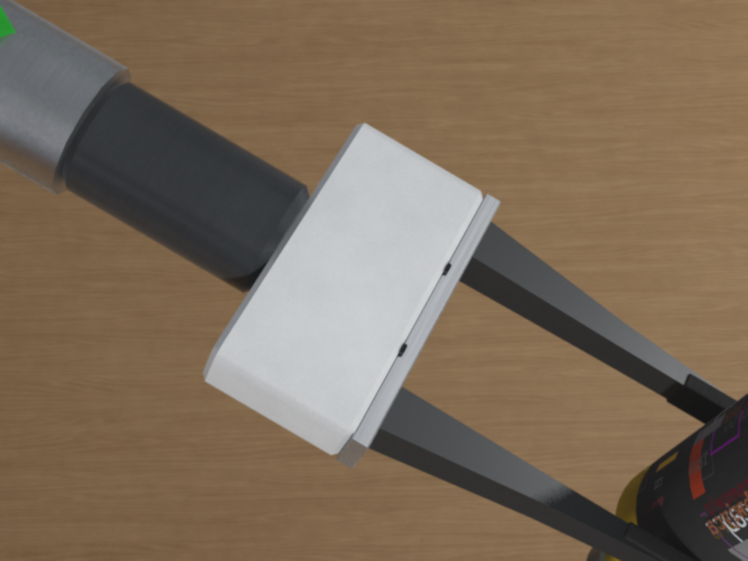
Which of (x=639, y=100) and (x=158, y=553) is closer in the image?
(x=158, y=553)

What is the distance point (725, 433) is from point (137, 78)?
154.4 cm

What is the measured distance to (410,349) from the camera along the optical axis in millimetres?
416

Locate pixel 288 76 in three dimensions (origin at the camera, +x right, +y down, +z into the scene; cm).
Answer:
(-11.8, -28.1, 184.4)

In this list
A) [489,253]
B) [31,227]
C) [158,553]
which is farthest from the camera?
[31,227]

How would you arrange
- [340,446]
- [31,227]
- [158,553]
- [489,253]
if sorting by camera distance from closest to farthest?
[340,446], [489,253], [158,553], [31,227]

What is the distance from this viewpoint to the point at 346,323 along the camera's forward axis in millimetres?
411

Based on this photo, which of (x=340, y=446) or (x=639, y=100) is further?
(x=639, y=100)

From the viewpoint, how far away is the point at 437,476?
0.417 meters

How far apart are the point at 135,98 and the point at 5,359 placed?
4.291 feet

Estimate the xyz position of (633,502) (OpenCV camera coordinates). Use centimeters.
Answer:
(8.6, 7.4, 44.5)

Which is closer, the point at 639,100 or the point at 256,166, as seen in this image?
the point at 256,166

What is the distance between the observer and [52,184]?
0.421 meters

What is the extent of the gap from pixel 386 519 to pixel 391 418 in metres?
1.197

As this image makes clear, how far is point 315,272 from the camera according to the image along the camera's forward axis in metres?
0.416

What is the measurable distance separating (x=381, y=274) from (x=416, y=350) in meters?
0.027

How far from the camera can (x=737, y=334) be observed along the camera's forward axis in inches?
66.31

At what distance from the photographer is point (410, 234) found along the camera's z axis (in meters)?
0.431

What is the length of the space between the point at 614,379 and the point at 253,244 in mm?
1296

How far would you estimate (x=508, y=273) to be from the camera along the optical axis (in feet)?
1.444

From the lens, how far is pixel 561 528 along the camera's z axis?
417 mm

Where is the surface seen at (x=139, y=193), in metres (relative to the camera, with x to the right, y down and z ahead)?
(-0.072, -0.027, 0.413)

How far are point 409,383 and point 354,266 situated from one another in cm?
123.9
